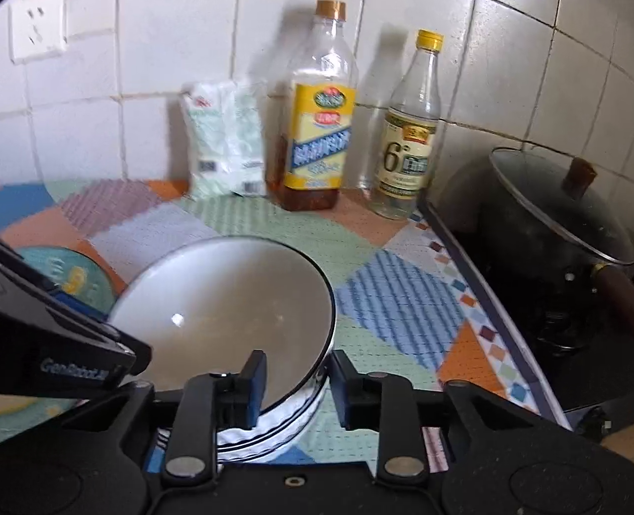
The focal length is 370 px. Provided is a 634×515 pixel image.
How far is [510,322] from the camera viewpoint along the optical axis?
33.4 cm

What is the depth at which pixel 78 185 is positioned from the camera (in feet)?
1.400

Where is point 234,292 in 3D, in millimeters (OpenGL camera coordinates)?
(-41, -17, -181)

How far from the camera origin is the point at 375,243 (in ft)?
1.369

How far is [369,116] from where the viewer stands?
46.1 centimetres

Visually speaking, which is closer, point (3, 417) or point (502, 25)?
point (3, 417)

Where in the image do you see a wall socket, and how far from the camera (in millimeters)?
(36, 26), 294 millimeters

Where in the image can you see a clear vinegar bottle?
(408, 141)

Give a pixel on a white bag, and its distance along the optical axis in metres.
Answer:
[226,141], 0.402 metres

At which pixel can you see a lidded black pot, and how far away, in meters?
(558,220), 0.329 meters

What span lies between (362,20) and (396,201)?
0.770 feet

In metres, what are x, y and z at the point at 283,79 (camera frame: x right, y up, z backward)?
(-0.039, 0.221, -0.416)

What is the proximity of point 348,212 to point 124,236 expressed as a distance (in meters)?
0.271

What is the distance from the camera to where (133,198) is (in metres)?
0.420

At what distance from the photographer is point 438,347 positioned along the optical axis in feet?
0.974

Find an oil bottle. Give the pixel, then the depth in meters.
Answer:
[319,130], 0.391 meters

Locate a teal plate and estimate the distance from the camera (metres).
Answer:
(66, 280), 0.246 metres

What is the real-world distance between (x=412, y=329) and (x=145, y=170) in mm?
393

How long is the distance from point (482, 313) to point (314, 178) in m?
0.241

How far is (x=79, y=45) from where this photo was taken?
33.3cm

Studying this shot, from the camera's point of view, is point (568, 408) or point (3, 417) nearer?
point (3, 417)

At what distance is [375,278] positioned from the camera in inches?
14.26
